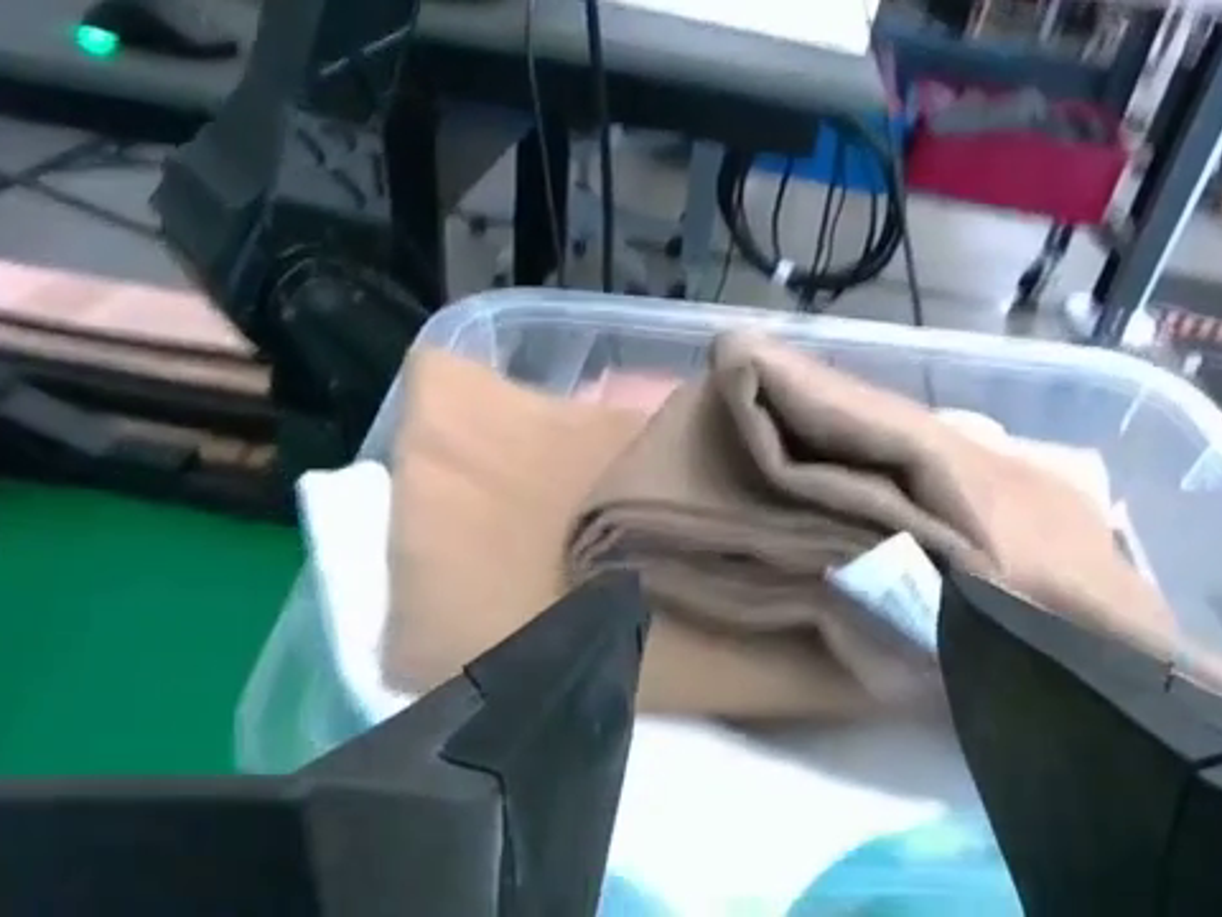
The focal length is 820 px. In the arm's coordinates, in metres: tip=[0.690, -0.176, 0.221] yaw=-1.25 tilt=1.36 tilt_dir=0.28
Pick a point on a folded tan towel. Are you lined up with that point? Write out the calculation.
Folded tan towel: at (757, 497)
Where the gripper would land, going straight down: (731, 818)
Gap right in the image ≈ 0.000 m
Gap up in the image ≈ 0.051 m
Image right, in the arm's axes = (cos(yaw), sin(yaw)) = (cos(-1.25), sin(-1.25)) = (0.315, -0.949)
Image up, in the arm's axes = (-sin(yaw), cos(yaw)) = (0.949, 0.315)
Move = gap right · image right + gap up · image up = 0.000 · (0.315, -0.949) + 0.051 · (0.949, 0.315) = (0.048, 0.016) m
Target = tip + move = (0.690, -0.176) + (0.048, 0.016) = (0.738, -0.160) m
Length of the move = √(0.048² + 0.016²) = 0.051 m
Lined up (within 0.02 m)? 0.051 ≥ 0.02, so no
